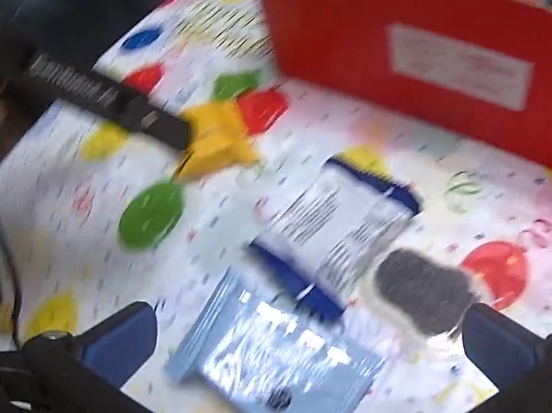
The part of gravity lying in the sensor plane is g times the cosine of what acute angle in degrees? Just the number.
52
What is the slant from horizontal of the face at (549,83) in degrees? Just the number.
87
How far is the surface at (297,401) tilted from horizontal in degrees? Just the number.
19
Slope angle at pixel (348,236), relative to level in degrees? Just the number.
5
